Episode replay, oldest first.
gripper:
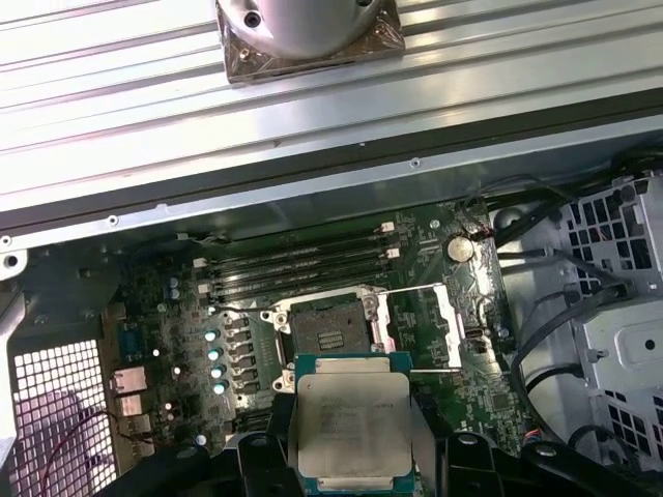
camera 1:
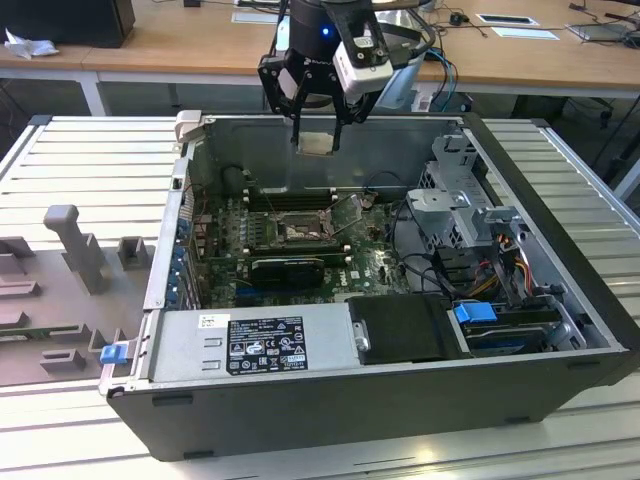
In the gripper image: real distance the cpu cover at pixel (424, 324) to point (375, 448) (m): 0.182
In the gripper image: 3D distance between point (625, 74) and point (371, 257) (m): 0.271
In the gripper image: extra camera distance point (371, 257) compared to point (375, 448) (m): 0.173
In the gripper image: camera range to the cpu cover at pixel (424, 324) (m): 0.324
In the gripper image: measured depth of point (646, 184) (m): 0.250
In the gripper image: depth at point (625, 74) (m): 0.347
